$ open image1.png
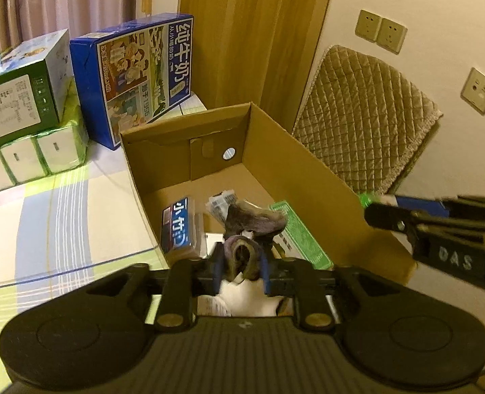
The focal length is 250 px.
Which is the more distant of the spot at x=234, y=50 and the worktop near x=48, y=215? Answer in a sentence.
Of the spot at x=234, y=50 and the worktop near x=48, y=215, the more remote from the camera is the spot at x=234, y=50.
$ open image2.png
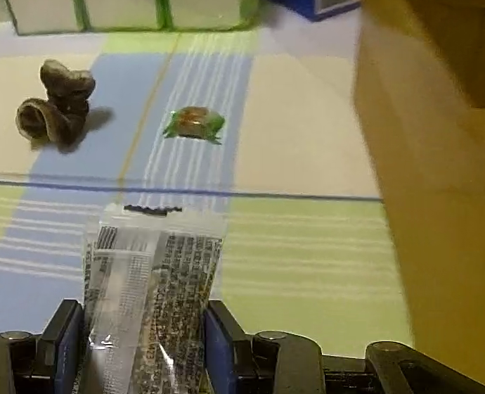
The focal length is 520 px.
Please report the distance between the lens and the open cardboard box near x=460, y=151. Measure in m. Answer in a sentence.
In this image, the depth of the open cardboard box near x=460, y=151 is roughly 0.198m.
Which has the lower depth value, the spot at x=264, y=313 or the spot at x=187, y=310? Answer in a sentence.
Depth-wise, of the spot at x=264, y=313 and the spot at x=187, y=310, the nearer is the spot at x=187, y=310.
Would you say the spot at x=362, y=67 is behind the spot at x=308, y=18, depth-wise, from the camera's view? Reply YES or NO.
NO.
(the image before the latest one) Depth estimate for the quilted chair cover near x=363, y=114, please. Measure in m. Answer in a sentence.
The quilted chair cover near x=363, y=114 lies at roughly 0.639m from the camera.
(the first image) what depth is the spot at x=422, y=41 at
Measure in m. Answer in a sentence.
The range from the camera to the spot at x=422, y=41 is 0.439m.
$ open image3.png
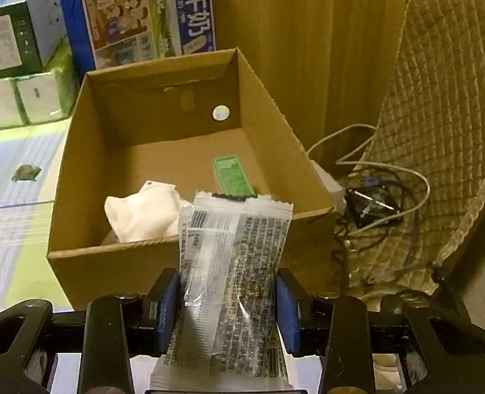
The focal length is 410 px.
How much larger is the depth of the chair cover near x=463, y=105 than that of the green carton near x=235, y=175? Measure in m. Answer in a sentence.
Measured from the camera, the chair cover near x=463, y=105 sits behind the green carton near x=235, y=175 by 0.215m.
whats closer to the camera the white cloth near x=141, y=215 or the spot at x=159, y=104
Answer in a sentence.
Out of the white cloth near x=141, y=215 and the spot at x=159, y=104, closest to the camera is the white cloth near x=141, y=215.
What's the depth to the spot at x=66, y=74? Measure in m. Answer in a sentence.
The distance between the camera and the spot at x=66, y=74 comes out to 0.655m.
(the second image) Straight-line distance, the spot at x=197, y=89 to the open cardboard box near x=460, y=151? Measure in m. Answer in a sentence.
The 3D distance between the spot at x=197, y=89 and the open cardboard box near x=460, y=151 comes to 0.270m.
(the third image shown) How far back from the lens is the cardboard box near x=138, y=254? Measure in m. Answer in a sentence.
The range from the camera to the cardboard box near x=138, y=254 is 0.281m.
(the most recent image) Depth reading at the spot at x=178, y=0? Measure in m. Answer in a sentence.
The spot at x=178, y=0 has a depth from the camera of 0.699m.
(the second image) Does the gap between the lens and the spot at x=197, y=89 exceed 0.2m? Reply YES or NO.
YES.
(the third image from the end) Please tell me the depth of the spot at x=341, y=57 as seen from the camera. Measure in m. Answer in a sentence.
The camera sees the spot at x=341, y=57 at a depth of 0.641m.
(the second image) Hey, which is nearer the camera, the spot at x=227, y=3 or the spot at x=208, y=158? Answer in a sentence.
The nearer to the camera, of the spot at x=227, y=3 and the spot at x=208, y=158, is the spot at x=208, y=158.
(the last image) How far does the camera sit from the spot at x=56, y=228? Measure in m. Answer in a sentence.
The estimated depth of the spot at x=56, y=228 from the camera is 0.301m.
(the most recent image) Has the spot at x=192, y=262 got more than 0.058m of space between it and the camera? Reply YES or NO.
YES.
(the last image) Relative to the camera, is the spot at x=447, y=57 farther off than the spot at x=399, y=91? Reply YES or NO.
NO.
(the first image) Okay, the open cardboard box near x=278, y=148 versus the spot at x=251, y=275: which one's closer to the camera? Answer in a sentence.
Looking at the open cardboard box near x=278, y=148 and the spot at x=251, y=275, what sits nearer the lens is the spot at x=251, y=275.
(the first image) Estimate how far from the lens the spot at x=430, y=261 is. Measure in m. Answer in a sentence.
The estimated depth of the spot at x=430, y=261 from the camera is 0.104m.
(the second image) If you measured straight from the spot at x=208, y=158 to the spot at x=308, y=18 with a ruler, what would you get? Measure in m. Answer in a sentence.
Between the spot at x=208, y=158 and the spot at x=308, y=18, the distance is 0.227m.
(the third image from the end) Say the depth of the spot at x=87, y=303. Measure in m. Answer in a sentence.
From the lens, the spot at x=87, y=303 is about 0.060m away.
